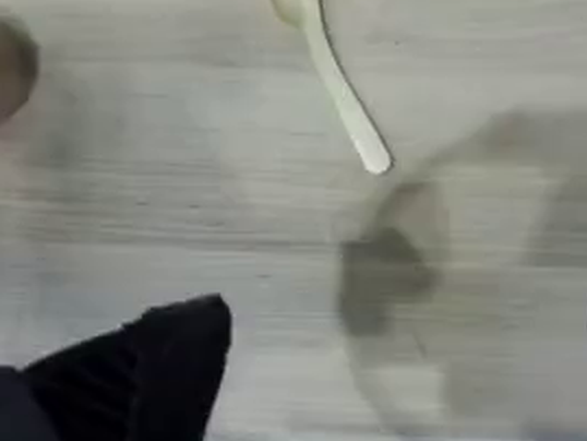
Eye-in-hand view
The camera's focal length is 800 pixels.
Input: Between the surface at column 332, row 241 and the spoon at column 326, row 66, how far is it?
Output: 3.4 in
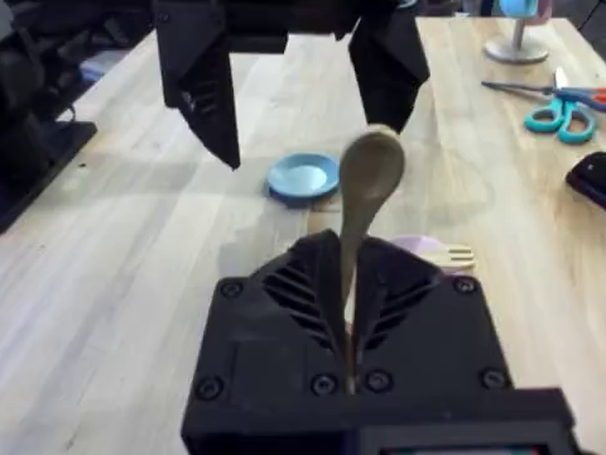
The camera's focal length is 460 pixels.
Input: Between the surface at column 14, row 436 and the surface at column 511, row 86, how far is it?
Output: 25.3 in
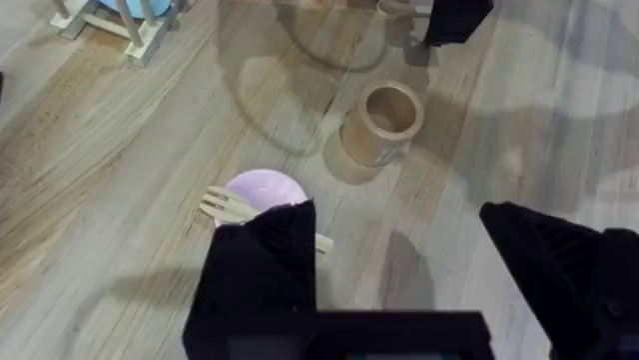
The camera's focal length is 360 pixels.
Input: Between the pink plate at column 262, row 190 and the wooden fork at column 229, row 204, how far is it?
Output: 1.4 in
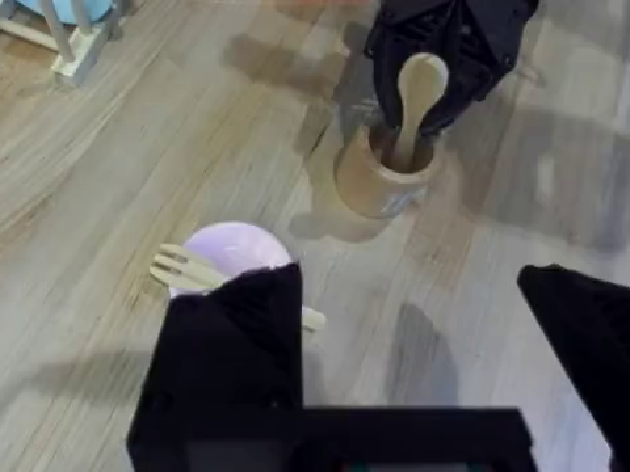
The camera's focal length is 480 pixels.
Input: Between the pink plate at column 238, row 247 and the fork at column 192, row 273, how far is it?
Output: 1.5 in
